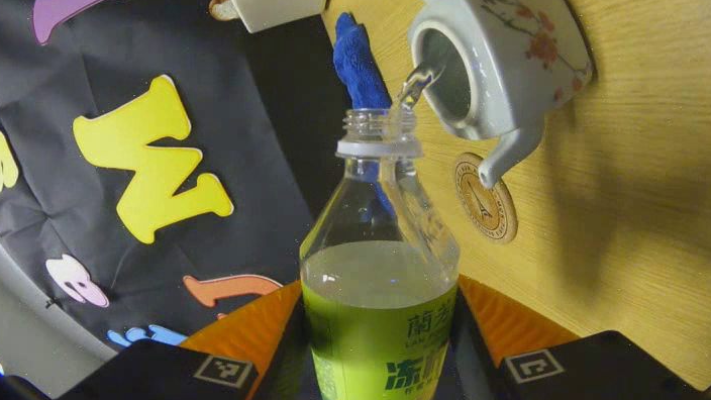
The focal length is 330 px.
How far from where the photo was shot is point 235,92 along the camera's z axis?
53.3 centimetres

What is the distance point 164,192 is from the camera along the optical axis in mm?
579

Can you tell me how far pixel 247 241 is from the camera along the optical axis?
2.170 feet

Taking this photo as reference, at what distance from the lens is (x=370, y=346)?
10.3cm

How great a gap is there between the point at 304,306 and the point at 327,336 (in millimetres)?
18

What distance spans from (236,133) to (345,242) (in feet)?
1.740

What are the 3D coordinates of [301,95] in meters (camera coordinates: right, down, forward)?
(-0.104, -0.218, 0.561)

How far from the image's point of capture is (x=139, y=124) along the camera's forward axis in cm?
51.5

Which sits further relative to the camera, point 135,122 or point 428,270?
point 135,122

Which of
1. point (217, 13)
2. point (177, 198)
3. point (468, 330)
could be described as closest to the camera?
point (468, 330)

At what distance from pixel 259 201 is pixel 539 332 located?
596mm

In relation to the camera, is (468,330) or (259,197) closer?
(468,330)

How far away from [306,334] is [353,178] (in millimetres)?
78

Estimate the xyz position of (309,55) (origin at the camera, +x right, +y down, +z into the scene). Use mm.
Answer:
(-91, -305, 538)

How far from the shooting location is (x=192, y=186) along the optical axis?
58.7cm

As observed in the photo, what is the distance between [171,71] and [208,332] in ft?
1.935

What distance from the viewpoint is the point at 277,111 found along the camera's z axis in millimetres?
562

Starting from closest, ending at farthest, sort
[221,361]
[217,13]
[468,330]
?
[221,361] → [468,330] → [217,13]

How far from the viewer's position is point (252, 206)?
0.627 meters

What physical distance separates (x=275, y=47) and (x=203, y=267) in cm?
56.5

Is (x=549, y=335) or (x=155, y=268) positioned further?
(x=155, y=268)

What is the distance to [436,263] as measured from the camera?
10.6 centimetres

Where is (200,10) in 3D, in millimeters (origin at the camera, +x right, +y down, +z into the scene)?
(-308, -389, 454)
